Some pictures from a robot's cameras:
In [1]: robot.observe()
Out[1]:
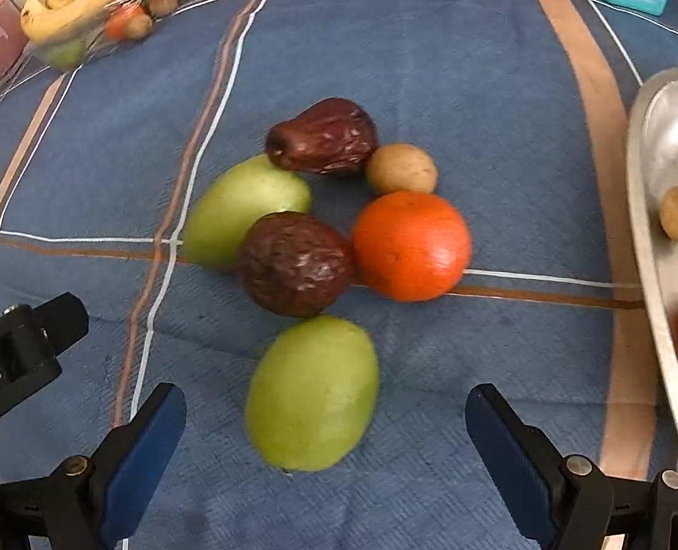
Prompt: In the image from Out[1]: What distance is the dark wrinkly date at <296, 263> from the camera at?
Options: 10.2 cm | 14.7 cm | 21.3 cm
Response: 10.2 cm

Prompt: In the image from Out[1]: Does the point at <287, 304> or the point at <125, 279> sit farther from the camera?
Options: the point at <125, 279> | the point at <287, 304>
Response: the point at <125, 279>

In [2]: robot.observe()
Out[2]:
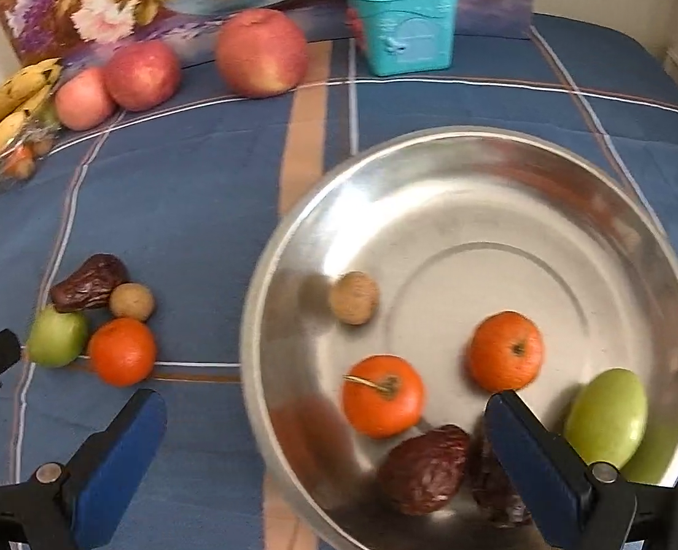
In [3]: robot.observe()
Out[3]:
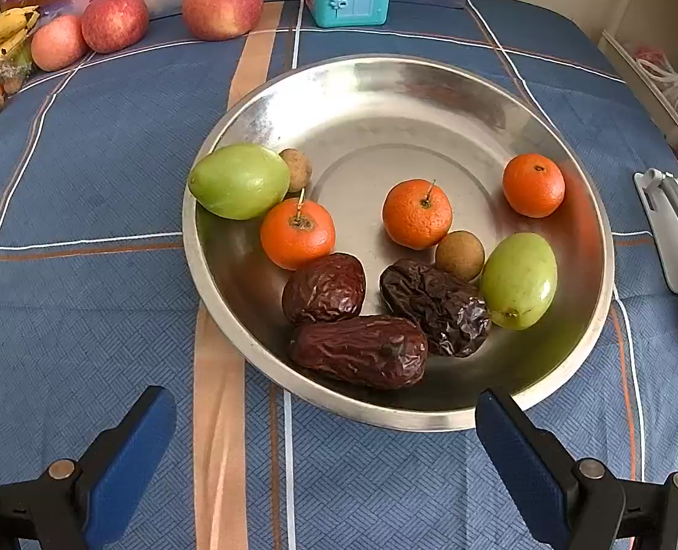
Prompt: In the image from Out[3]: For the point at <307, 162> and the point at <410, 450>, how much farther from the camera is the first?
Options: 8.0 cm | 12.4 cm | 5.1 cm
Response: 5.1 cm

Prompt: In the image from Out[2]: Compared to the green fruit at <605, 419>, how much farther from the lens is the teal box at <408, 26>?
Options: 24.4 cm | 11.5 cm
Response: 11.5 cm

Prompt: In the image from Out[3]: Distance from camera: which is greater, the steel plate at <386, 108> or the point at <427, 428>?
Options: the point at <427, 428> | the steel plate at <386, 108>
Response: the steel plate at <386, 108>

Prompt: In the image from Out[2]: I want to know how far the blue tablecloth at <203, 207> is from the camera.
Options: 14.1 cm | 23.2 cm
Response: 23.2 cm

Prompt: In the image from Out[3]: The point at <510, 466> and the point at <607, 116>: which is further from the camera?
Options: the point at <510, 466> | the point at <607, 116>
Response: the point at <607, 116>

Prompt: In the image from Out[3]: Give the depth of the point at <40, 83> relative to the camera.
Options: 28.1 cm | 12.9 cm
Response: 28.1 cm

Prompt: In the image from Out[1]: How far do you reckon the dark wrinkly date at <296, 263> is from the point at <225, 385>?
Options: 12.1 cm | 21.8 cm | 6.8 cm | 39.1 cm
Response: 6.8 cm

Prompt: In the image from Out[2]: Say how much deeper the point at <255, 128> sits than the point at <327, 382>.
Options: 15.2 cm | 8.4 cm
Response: 8.4 cm

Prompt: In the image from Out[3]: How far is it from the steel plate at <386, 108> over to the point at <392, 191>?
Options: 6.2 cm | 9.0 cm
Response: 9.0 cm

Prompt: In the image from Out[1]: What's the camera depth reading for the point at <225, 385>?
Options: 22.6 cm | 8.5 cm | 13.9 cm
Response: 13.9 cm

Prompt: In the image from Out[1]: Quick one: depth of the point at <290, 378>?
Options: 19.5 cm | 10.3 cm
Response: 10.3 cm

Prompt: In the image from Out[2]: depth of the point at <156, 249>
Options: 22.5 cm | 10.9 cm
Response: 22.5 cm

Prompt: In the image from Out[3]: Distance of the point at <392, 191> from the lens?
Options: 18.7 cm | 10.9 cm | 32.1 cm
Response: 18.7 cm

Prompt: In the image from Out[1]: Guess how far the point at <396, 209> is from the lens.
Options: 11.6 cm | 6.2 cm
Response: 11.6 cm

